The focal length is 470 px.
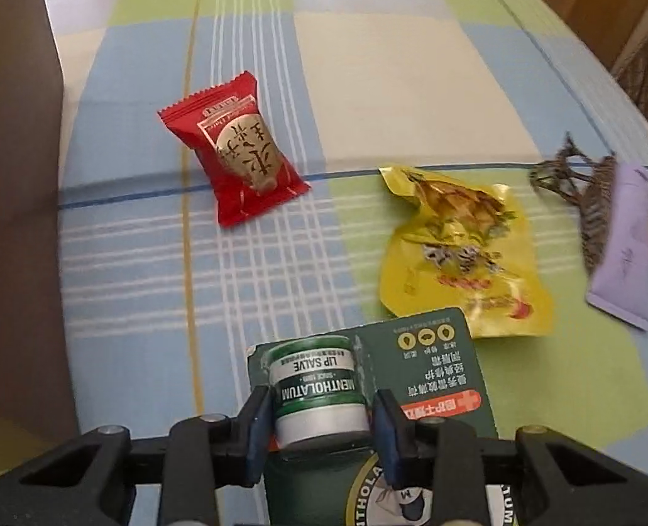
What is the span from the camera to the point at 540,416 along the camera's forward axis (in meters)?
0.186

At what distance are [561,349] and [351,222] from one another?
12.2 cm

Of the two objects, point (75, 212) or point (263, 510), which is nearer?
point (263, 510)

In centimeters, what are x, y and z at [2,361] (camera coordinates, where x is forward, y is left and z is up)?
(10.5, 8.9, -2.6)

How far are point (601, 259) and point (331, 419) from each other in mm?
191

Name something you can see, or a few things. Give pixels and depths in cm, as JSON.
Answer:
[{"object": "red snack packet", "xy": [241, 154], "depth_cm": 20.8}, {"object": "yellow snack bag", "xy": [460, 249], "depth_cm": 21.0}, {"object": "green Mentholatum lip salve pack", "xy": [318, 390], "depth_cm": 12.7}]

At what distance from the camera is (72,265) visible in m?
0.197

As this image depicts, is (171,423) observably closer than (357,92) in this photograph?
Yes

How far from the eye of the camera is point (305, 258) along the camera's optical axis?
0.704 feet

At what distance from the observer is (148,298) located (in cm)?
19.4

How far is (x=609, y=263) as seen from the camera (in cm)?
22.5

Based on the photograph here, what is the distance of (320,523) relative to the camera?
0.118m

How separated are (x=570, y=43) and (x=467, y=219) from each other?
0.309 m

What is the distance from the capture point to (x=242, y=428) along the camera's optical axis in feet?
0.343

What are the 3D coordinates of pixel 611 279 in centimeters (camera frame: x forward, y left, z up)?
(22.2, -15.8, -0.8)

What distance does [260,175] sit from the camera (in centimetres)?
21.7

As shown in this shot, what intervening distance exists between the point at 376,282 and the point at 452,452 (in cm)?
13.2

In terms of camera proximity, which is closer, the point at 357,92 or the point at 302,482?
the point at 302,482
